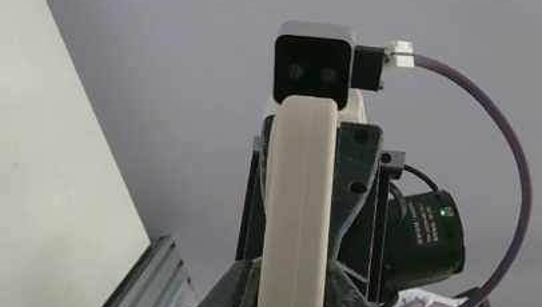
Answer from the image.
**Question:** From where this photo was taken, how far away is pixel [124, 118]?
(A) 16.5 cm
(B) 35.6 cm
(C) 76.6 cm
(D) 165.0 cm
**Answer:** C

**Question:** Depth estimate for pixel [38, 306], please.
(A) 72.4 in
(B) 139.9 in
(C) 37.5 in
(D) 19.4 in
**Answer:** D

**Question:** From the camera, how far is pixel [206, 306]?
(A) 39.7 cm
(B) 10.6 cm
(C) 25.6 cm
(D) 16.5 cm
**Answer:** B

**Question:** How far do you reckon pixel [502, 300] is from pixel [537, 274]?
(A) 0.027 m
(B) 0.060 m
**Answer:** B

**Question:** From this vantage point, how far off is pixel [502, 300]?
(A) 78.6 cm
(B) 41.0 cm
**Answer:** A

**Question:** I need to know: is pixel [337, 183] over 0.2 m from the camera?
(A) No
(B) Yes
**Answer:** B

